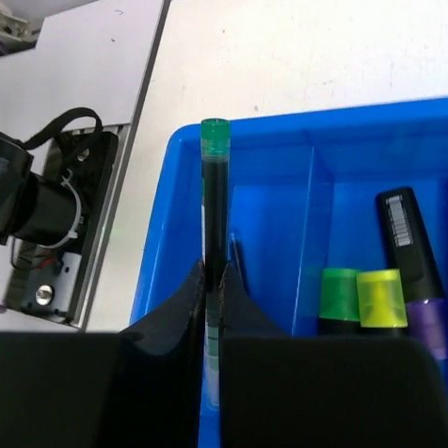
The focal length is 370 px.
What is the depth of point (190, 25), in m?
0.394
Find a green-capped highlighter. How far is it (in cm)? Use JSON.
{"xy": [340, 297], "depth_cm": 23.1}
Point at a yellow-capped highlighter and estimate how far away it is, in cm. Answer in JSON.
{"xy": [380, 297], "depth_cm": 21.3}
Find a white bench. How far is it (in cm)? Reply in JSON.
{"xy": [354, 44], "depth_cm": 30.1}
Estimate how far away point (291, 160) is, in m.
0.245
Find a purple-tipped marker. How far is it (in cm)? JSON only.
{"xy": [408, 250], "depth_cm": 22.2}
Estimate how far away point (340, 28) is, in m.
0.311
